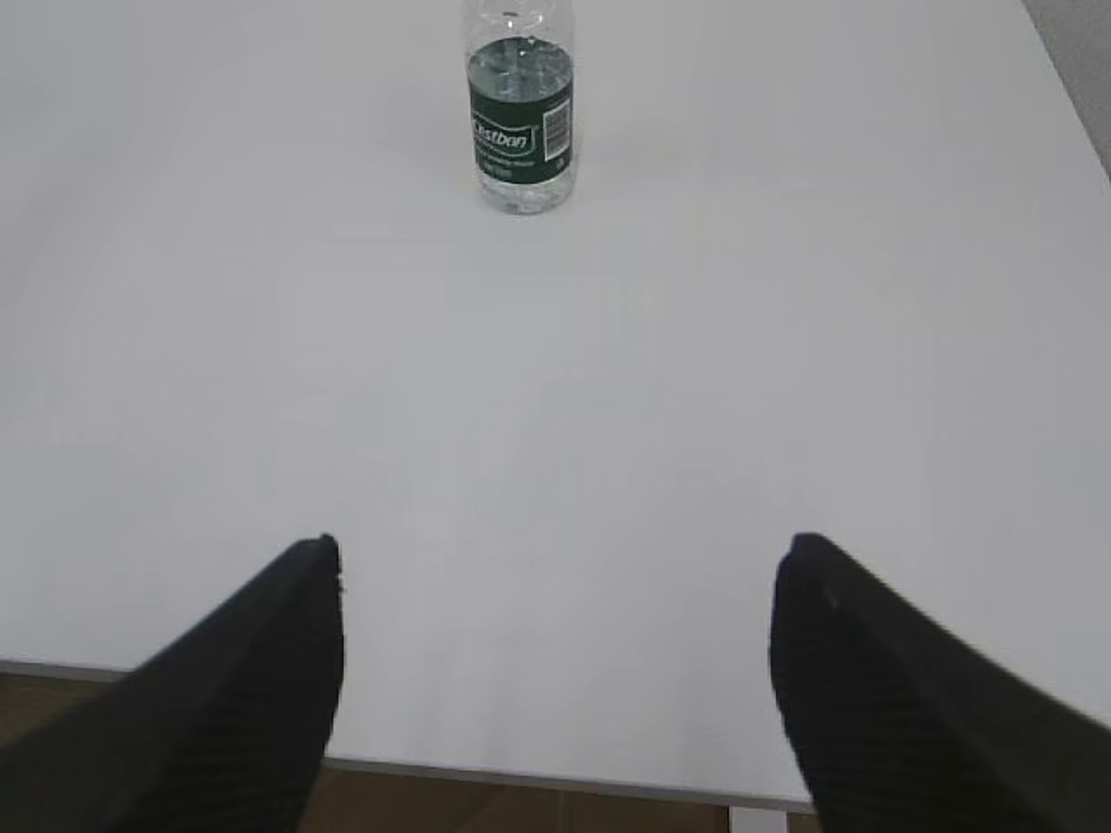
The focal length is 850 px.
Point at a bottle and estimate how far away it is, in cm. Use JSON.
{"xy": [518, 39], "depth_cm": 42.7}
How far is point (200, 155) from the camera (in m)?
0.541
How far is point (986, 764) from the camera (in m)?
0.068
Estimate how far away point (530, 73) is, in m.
0.437
